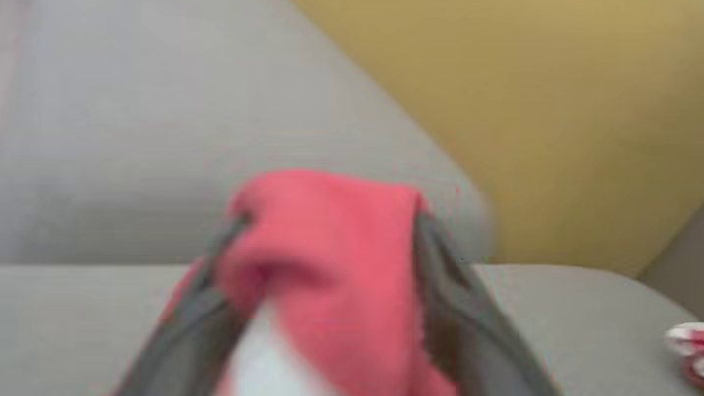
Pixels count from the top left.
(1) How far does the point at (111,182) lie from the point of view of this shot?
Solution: 37.8 cm
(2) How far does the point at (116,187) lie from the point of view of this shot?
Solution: 37.9 cm
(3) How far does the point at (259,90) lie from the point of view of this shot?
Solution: 56.1 cm
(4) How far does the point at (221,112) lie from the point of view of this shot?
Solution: 49.2 cm
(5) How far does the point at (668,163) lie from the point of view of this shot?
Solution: 61.4 cm
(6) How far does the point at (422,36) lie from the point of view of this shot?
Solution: 88.1 cm
